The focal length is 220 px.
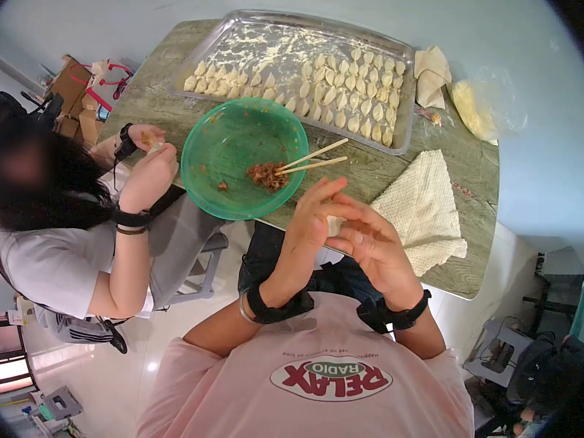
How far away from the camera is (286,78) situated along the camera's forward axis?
471 mm

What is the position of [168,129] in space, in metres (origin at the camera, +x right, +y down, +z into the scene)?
(-0.314, -0.228, 0.480)

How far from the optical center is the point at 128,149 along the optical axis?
0.427 metres

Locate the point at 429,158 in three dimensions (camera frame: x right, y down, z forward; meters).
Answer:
(0.312, -0.131, 0.425)

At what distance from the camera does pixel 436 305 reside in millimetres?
1110

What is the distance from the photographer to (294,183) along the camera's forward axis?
374 millimetres

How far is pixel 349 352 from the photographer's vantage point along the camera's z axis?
0.235m

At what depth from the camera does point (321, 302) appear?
37.3 centimetres

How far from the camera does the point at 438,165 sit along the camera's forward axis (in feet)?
1.395

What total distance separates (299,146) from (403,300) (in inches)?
11.72

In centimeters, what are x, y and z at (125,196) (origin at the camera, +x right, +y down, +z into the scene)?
(-24.7, -3.1, 26.5)

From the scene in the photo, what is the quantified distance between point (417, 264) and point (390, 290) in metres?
0.179

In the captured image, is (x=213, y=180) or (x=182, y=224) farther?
(x=182, y=224)

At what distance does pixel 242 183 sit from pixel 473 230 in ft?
1.833

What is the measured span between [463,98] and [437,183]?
11.16 inches

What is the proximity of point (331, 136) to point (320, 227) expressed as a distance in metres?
0.293

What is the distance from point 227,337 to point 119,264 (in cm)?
21.1

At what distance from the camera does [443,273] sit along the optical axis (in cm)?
40.3

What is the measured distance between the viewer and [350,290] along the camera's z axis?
43.5 centimetres
